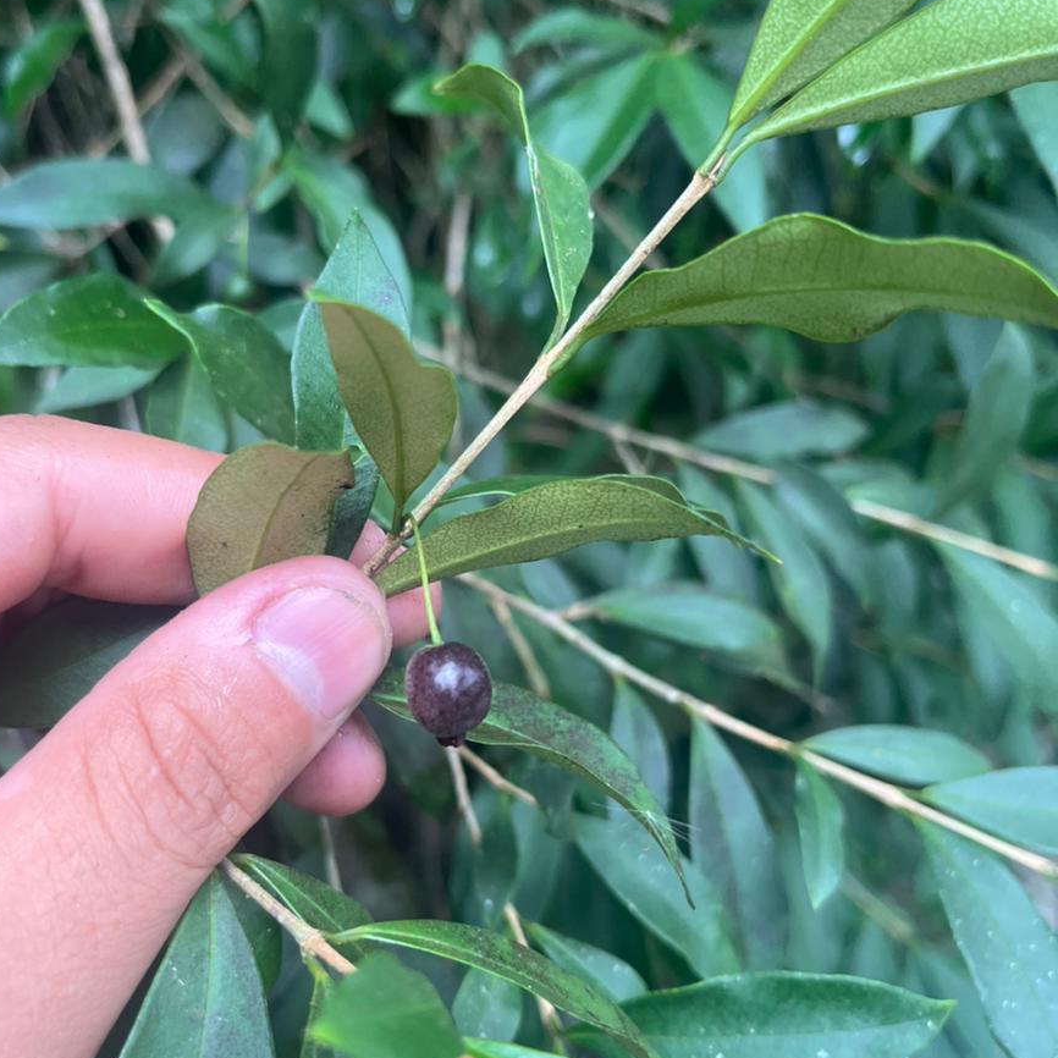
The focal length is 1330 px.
Depth estimate for the green stem at (425, 585), please. Tell me briefly.
Maybe 14.2 centimetres.
Work out how far the green leaf at (555, 524) is from the camera's viewpoint. Tell me briefly.
Its depth is about 14.0 centimetres.
So how far is the green leaf at (555, 524) from the green stem at (425, 585)? Tell me briefly.
Somewhere around 1.5 centimetres.
is the camera less than 10 centimetres away from the spot at (66, 887)
Reply YES or NO.
NO
Checking: how far is the small round fruit from my camera right now? Tell me briefly.
Maybe 14.0 centimetres.
how far away is the spot at (131, 896) from the camera in this shot
Tell me briefly.
It's about 15.3 centimetres away.
